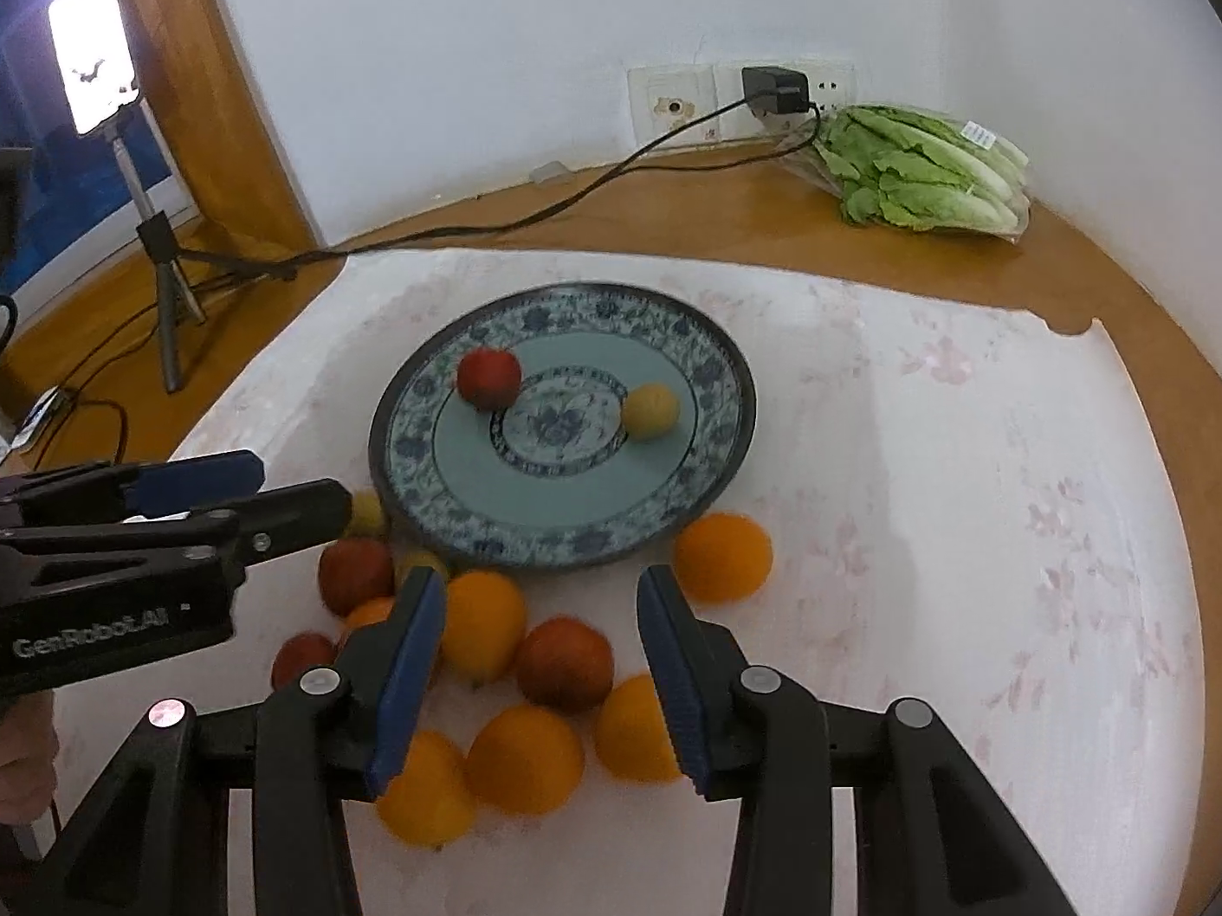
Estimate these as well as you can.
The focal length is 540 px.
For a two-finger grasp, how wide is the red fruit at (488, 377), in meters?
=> It's about 0.032 meters across.
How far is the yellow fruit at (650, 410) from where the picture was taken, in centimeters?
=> The yellow fruit at (650, 410) sits about 21.9 centimeters away.
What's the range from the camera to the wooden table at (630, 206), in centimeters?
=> Somewhere near 40.0 centimeters.
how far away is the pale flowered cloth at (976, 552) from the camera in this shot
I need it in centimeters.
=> About 16.0 centimeters from the camera.
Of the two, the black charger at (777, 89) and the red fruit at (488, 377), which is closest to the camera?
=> The red fruit is closest.
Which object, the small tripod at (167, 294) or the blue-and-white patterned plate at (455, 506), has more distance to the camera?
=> Looks like the small tripod.
